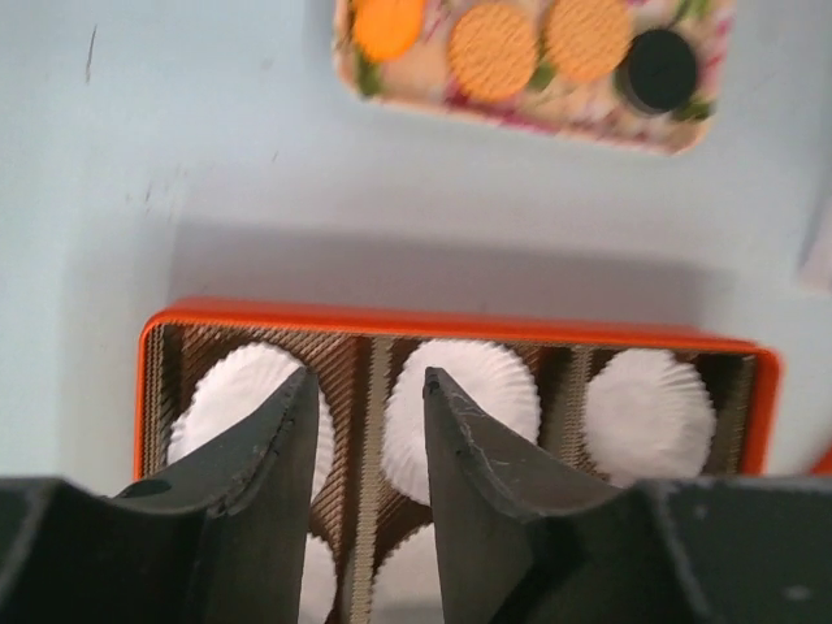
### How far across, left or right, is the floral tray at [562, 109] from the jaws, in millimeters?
105 right

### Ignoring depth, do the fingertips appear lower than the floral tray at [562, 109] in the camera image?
yes

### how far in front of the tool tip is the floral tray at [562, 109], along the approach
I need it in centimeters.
20.1

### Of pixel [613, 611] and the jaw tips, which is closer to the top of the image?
the jaw tips

